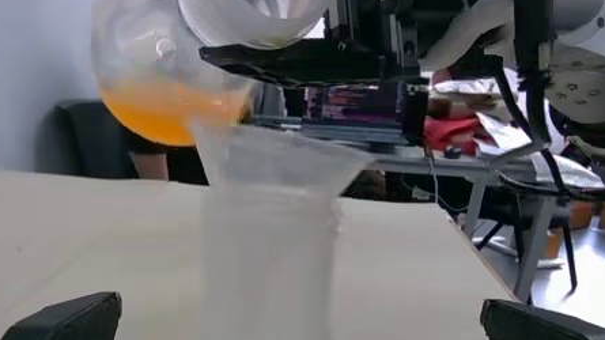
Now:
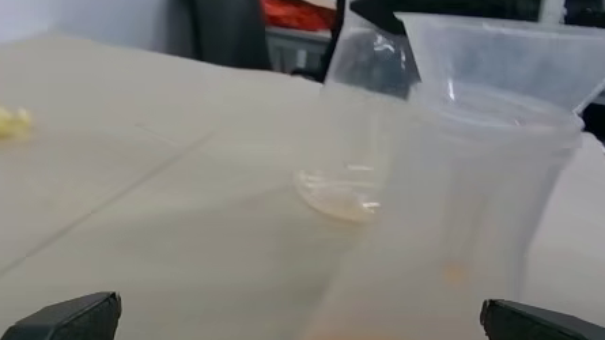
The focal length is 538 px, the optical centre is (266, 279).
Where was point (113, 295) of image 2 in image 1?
on the gripper
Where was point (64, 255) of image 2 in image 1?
out of view
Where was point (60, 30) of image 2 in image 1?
out of view
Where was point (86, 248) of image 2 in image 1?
out of view
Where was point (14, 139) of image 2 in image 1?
out of view
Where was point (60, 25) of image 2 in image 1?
out of view
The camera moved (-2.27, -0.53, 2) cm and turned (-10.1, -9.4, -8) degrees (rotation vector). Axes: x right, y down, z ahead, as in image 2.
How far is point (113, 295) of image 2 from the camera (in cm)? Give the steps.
Match in image 1: it moves with the camera, so can't triangulate
Depth ≈ 9.8 cm
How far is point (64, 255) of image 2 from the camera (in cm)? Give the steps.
Match in image 1: out of view, so can't triangulate
Depth ≈ 28.4 cm
